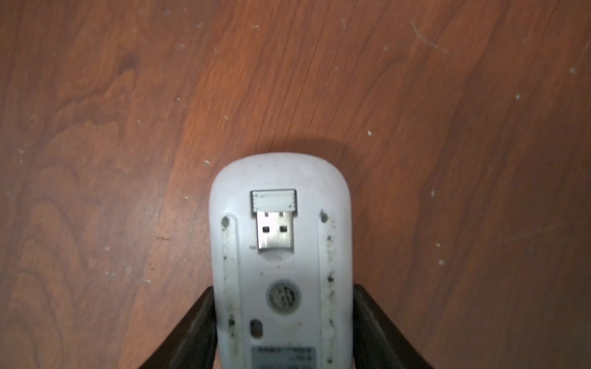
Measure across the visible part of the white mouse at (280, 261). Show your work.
True span ≈ 5.0 cm
Endpoints: (212, 262), (351, 260)
Span in the image = √((351 − 212)² + (262 − 260)²) = 139 px
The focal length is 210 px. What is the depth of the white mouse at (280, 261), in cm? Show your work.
Depth = focal length × true span / span in the image = 210 × 5.0 / 139 = 7.6 cm
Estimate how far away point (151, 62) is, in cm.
9.3
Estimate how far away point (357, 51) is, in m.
0.09
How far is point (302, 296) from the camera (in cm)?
7.1
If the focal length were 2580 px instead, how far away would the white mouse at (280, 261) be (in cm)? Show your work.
Depth = focal length × true span / span in the image = 2580 × 5.0 / 139 = 92.8 cm
